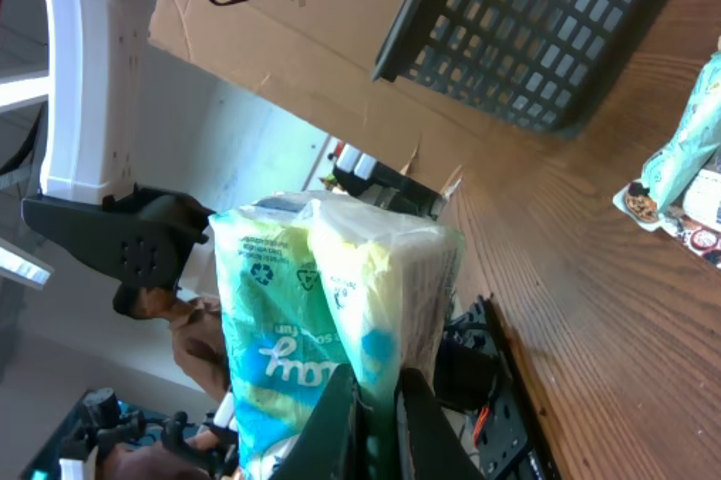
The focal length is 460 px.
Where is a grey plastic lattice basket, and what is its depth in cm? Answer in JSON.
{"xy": [515, 39], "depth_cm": 55.1}
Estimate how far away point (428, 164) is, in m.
1.072
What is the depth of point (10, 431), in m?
3.974
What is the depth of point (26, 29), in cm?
292.6
